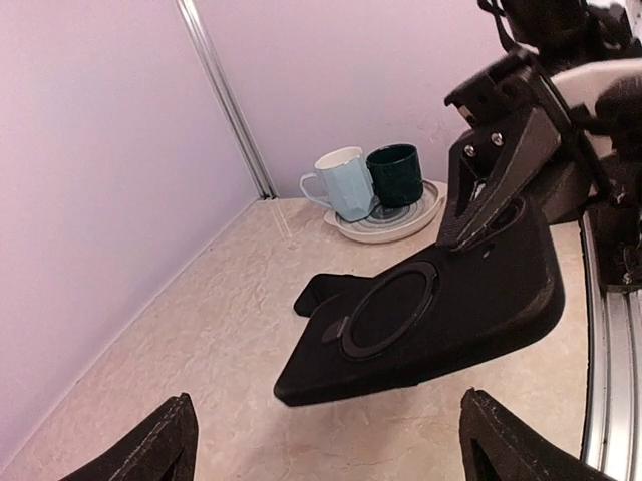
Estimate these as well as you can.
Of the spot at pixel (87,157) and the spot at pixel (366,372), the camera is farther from the spot at pixel (87,157).
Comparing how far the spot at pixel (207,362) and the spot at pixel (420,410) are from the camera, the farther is the spot at pixel (207,362).
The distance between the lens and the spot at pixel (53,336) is 49.2 cm.
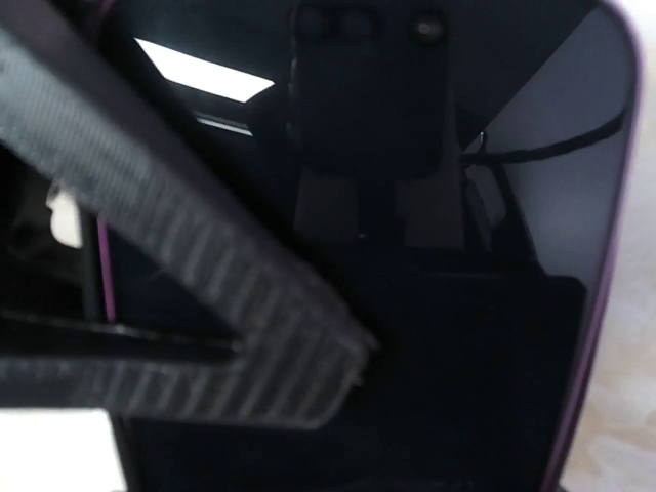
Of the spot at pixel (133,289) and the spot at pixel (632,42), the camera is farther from the spot at pixel (632,42).
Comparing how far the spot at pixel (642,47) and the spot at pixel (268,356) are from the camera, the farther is the spot at pixel (642,47).
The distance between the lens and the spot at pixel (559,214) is 12.3 cm.
